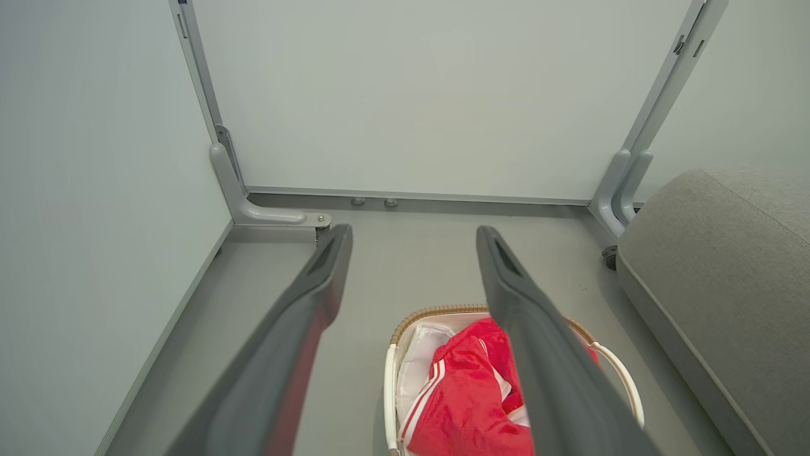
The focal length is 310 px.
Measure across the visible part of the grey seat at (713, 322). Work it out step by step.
Actual size ≈ 42.9 cm
Edges: (713, 168), (713, 422)
Size in the image = 422 - 168 = 254 px
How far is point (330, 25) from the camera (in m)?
0.612
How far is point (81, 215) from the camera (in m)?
0.337
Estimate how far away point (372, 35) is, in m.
0.625
